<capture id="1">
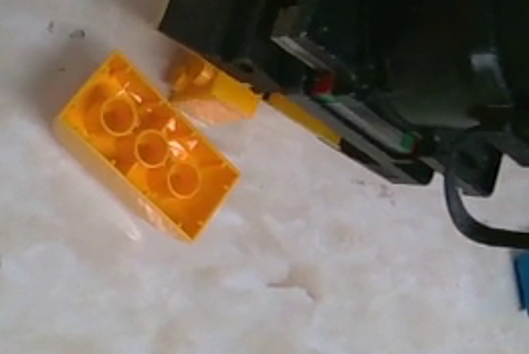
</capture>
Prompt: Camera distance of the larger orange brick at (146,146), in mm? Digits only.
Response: 269

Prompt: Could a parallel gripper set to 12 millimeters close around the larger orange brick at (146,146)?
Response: no

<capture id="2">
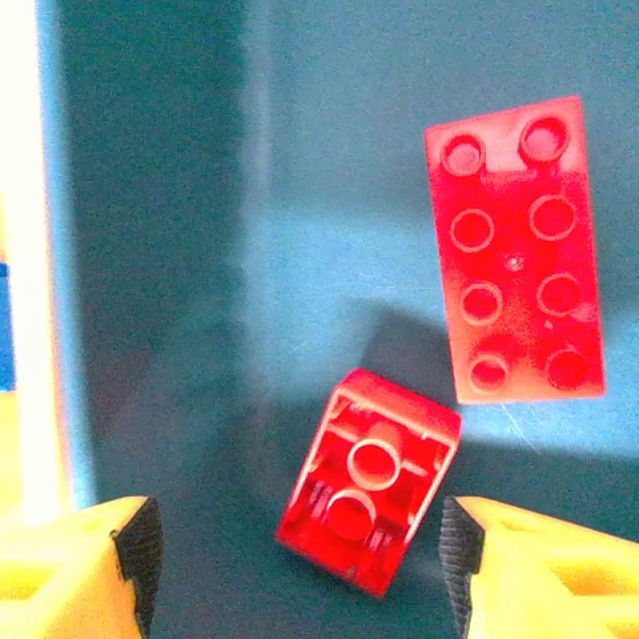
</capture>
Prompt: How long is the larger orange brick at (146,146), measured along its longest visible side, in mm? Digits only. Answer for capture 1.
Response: 63

